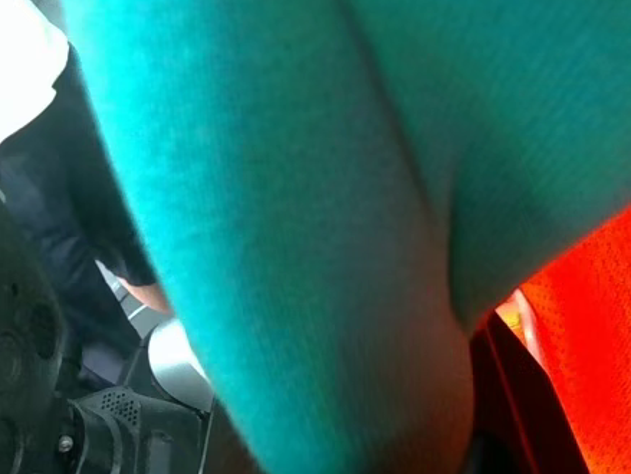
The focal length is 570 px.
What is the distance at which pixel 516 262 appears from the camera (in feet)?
0.20

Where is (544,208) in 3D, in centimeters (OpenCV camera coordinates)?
(2.4, -0.3, 5.9)

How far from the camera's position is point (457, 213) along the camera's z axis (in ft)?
0.19

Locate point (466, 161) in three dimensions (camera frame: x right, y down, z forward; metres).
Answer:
(0.016, -0.008, 0.058)

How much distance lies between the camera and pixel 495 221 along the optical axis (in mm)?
60

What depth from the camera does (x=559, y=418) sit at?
6.4 centimetres

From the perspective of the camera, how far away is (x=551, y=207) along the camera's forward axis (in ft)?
0.19

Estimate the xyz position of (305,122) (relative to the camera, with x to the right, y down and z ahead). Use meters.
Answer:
(-0.001, -0.011, 0.053)

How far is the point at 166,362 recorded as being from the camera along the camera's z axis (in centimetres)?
40.0

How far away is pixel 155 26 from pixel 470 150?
0.03 metres

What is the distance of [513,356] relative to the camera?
66 millimetres

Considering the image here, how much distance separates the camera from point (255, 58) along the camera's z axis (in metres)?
0.05

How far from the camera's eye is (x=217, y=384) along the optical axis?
0.192 ft
